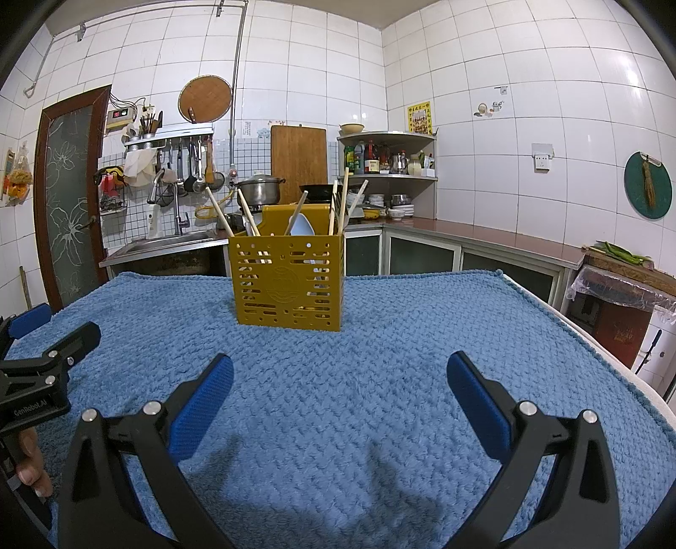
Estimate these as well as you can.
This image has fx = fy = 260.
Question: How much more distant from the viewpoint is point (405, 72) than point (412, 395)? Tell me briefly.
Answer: Depth difference is 1.44 m.

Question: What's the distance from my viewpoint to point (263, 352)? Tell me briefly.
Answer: Somewhere near 0.29 m.

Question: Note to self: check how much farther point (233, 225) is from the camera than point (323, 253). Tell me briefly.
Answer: Around 1.12 m, I think.

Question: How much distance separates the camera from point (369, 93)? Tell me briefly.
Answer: Maybe 1.84 m.

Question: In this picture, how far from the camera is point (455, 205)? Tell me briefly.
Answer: The camera is 1.66 m from point (455, 205).

